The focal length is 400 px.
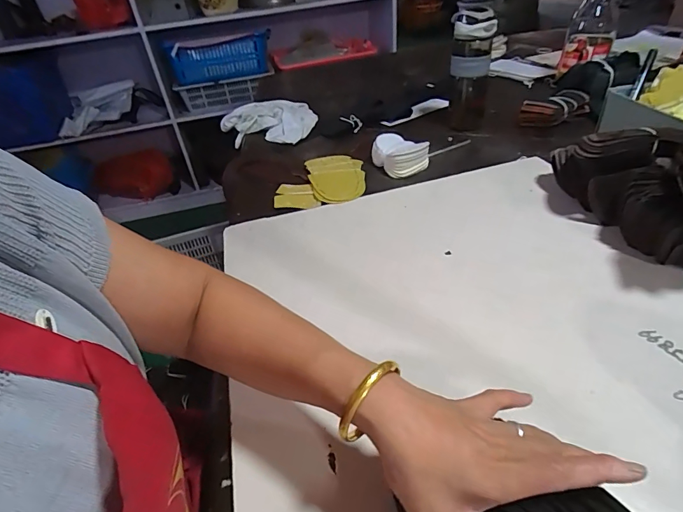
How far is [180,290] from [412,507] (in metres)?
0.23

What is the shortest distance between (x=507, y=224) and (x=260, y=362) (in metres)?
0.44

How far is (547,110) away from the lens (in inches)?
33.66

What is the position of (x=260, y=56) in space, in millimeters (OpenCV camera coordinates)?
(-413, -1009, 2037)

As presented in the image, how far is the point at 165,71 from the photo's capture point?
2035 millimetres

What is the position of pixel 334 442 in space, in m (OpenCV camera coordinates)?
(-0.006, 0.169, 0.362)

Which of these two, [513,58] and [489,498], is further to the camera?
[513,58]

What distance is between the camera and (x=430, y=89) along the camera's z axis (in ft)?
3.69

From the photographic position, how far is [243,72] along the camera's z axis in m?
2.02

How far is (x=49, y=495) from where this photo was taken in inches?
7.03

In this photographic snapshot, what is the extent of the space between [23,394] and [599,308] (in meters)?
0.51

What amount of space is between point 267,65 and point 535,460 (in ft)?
7.20

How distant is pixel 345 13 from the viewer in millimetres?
2118

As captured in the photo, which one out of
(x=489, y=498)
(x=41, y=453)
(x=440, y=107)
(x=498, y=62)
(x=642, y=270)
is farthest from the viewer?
(x=498, y=62)

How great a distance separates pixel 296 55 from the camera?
2.44 meters

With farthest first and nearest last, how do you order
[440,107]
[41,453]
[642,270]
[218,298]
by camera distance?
[440,107] → [642,270] → [218,298] → [41,453]

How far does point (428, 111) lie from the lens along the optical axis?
1.04m

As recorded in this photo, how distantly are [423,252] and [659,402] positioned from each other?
0.986ft

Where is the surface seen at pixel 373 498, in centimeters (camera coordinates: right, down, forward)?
(2.6, 19.3, 31.9)

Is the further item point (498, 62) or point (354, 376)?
point (498, 62)

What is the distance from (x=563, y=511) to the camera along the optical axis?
241 millimetres

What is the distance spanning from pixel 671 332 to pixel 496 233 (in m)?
0.23

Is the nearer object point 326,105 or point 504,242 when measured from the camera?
point 504,242
